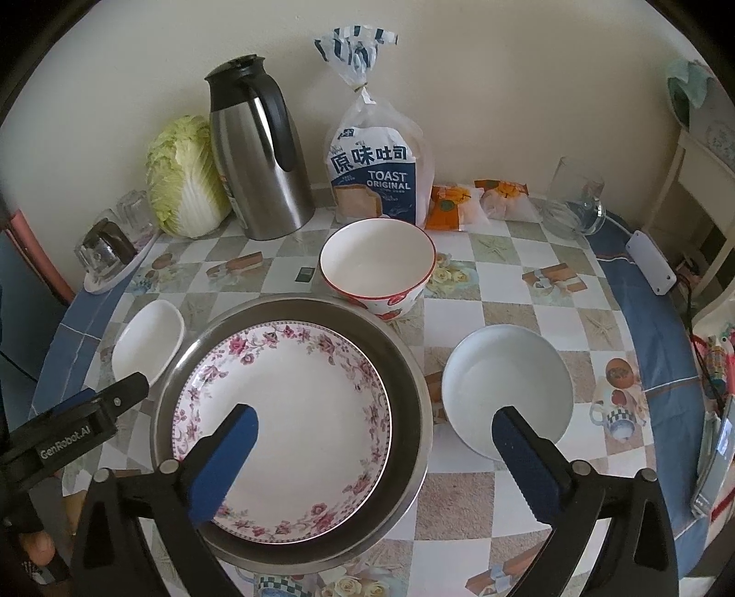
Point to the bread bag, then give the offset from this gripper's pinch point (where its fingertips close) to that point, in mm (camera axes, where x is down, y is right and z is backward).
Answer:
(377, 170), offset (-221, 5, -176)

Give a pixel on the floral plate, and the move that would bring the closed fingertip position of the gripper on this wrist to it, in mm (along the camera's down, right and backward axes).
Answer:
(285, 427), offset (51, -75, -91)

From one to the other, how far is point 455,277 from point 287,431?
249 millimetres

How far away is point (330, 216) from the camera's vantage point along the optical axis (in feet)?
1.364

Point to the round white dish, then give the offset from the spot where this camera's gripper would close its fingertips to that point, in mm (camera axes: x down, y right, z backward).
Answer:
(508, 386), offset (18, 118, -94)

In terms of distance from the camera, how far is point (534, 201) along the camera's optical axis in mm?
410

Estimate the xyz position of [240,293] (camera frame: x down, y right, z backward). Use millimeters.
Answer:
(-39, -171, -338)

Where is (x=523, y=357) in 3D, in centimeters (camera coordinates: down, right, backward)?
(3.0, 13.3, -22.3)

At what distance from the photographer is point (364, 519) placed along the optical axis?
148mm

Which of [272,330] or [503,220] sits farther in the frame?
[503,220]

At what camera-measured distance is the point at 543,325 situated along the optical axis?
0.281 meters

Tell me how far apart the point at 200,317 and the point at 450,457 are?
0.336m

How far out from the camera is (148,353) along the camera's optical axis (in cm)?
27.4

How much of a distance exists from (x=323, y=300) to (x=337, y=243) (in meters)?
0.077

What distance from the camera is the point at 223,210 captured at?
1.336ft

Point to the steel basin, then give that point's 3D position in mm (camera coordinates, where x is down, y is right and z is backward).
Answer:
(414, 395), at (51, 30, -196)

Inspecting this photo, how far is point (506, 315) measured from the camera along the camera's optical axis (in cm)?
29.3

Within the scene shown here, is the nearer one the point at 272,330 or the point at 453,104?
the point at 272,330

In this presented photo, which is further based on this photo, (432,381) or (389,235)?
(389,235)

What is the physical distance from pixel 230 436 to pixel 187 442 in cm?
15.5

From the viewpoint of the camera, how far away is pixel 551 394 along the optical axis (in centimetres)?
19.9
